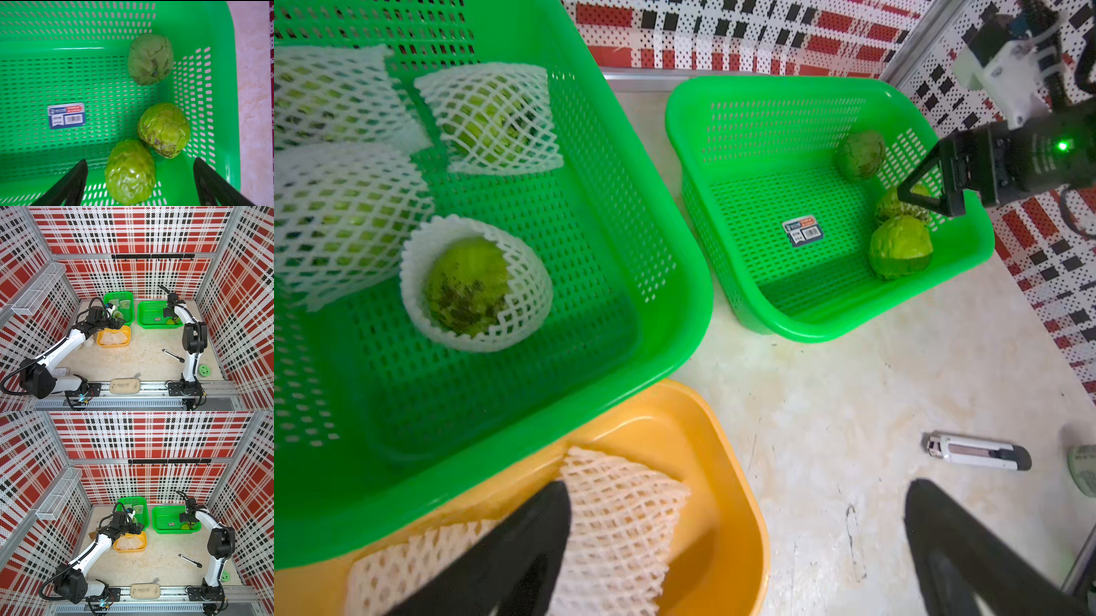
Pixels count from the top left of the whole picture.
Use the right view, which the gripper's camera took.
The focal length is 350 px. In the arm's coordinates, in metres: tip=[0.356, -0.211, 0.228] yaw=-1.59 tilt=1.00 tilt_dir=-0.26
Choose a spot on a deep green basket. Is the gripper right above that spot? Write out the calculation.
Deep green basket: pixel (666, 224)
Spot straight below the gripper: (643, 501)
Gap right in the image ≈ -0.015 m (as if seen from straight overhead; perspective puts the point's pixel right of the landing spot)
Gap up in the image ≈ 0.175 m
Image right, in the arm's axes = (cos(yaw), sin(yaw)) = (cos(-1.59), sin(-1.59)) = (-0.019, -1.000)
Image up, in the arm's axes = (-sin(yaw), cos(yaw)) = (1.000, -0.019)
Move = gap right · image right + gap up · image up = -0.015 · (-0.019, -1.000) + 0.175 · (1.000, -0.019) = (0.175, 0.012) m
Goal = tip + move = (0.356, -0.211) + (0.175, 0.012) = (0.531, -0.199) m
Distance to move = √(0.175² + 0.012²) = 0.175 m
Lined up (within 0.02 m)? 0.175 ≥ 0.02, so no
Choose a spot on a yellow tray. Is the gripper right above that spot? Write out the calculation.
Yellow tray: pixel (745, 534)
Spot straight below the gripper: (643, 501)
Gap right in the image ≈ 0.073 m
Gap up in the image ≈ -0.020 m
Image right, in the arm's axes = (cos(yaw), sin(yaw)) = (cos(-1.59), sin(-1.59)) = (-0.019, -1.000)
Image up, in the arm's axes = (-sin(yaw), cos(yaw)) = (1.000, -0.019)
Move = gap right · image right + gap up · image up = 0.073 · (-0.019, -1.000) + (-0.020) · (1.000, -0.019) = (-0.021, -0.073) m
Goal = tip + move = (0.356, -0.211) + (-0.021, -0.073) = (0.335, -0.284) m
Distance to move = √((-0.021)² + (-0.073)²) = 0.076 m
Lined up (within 0.02 m)? 0.076 ≥ 0.02, so no
